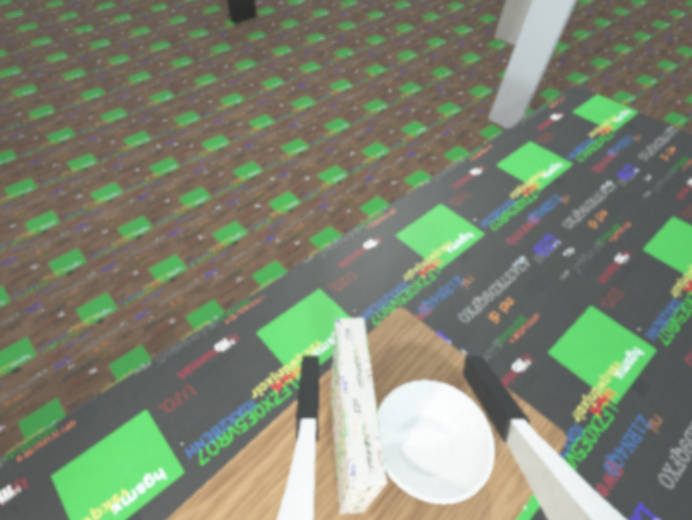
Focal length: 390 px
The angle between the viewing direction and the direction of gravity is 40 deg.
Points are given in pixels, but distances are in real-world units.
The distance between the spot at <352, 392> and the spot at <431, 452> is 20.9 centimetres.
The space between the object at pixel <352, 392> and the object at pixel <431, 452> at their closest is 1.7 centimetres.
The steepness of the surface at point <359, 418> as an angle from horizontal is 0 deg.
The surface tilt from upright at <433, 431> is 90 deg.
